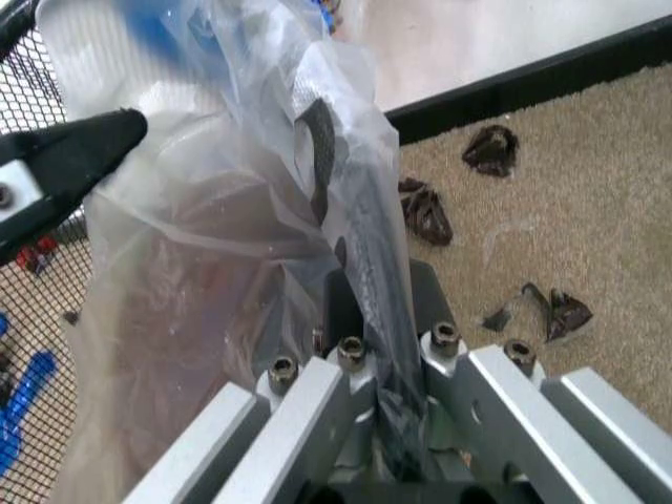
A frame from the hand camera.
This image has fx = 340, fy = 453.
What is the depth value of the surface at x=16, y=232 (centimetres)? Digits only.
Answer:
12.5
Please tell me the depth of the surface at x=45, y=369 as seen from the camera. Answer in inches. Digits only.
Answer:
24.8
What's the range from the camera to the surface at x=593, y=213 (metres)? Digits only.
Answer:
0.378
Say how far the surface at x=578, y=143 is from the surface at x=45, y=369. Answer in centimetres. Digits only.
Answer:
89.9
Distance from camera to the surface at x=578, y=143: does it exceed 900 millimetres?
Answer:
No.
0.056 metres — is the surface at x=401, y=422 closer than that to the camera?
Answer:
No.
